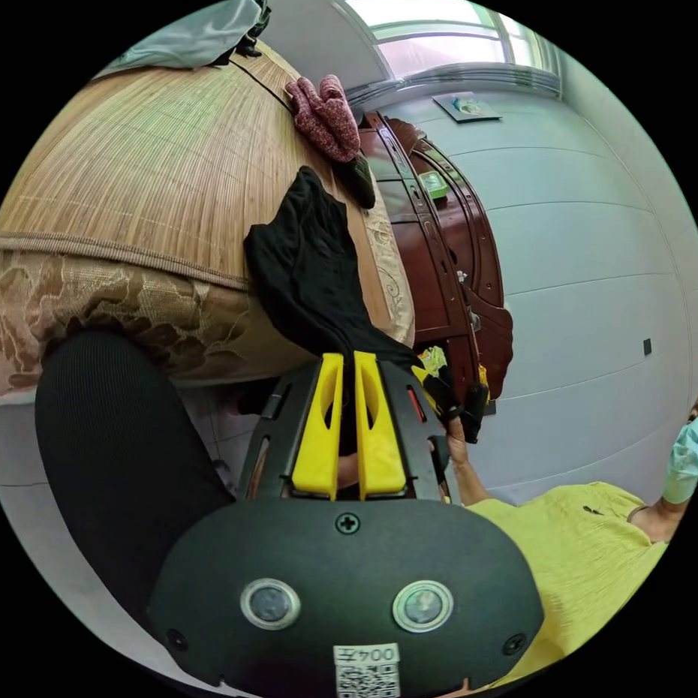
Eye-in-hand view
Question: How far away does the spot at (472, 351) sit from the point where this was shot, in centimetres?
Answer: 102.6 centimetres

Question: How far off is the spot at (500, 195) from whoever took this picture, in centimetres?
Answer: 107.8 centimetres

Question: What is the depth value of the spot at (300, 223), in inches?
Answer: 13.8 inches

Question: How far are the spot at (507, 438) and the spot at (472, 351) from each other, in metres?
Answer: 0.678 metres

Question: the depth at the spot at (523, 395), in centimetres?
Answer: 105.1 centimetres

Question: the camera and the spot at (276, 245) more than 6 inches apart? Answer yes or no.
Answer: yes

